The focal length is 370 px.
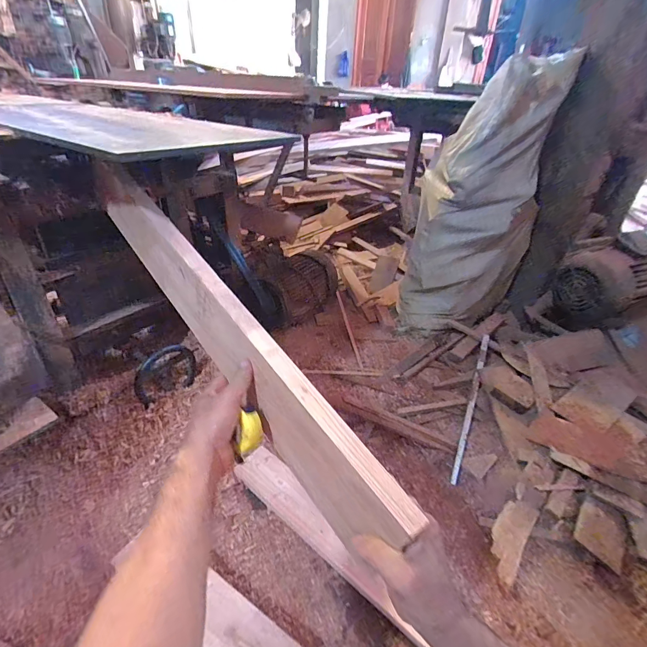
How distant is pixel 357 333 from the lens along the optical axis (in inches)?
56.28

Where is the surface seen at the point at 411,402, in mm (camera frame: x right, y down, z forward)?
(269, 243, 1121)

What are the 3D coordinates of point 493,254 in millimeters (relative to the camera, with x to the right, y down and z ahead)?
(559, -226, 1205)

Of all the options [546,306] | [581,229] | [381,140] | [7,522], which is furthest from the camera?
[381,140]

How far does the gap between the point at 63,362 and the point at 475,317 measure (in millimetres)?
1294

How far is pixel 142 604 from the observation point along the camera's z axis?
270 millimetres

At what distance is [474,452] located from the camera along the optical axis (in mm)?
1013

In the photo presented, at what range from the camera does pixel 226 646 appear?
0.617 metres

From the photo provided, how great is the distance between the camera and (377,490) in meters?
0.340

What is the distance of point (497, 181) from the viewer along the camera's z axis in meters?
1.071

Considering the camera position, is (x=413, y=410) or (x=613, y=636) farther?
(x=413, y=410)

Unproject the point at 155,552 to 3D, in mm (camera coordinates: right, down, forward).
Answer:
(-140, 191, 305)

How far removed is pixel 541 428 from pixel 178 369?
108.4cm

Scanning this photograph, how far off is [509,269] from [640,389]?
54.3 centimetres

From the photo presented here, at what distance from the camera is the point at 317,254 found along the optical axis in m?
1.371

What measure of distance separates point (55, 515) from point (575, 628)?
1147 mm

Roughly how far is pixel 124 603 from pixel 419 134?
198.4 cm

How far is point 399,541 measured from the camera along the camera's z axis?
12.81 inches

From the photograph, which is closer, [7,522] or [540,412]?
[7,522]

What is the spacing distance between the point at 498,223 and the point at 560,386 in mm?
527

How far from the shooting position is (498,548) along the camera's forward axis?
32.52 inches

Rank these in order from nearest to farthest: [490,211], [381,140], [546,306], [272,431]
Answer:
[272,431], [490,211], [546,306], [381,140]

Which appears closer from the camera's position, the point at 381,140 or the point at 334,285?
the point at 334,285
